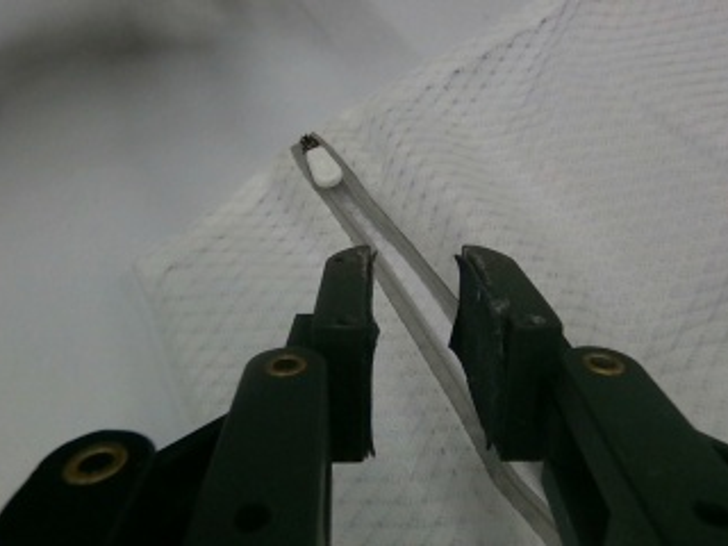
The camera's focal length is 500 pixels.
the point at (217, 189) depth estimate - 8.2 inches
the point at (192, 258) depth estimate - 7.7 inches
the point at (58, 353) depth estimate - 7.6 inches
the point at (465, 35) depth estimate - 8.5 inches
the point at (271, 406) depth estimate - 2.4 inches
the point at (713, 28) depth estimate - 7.2 inches
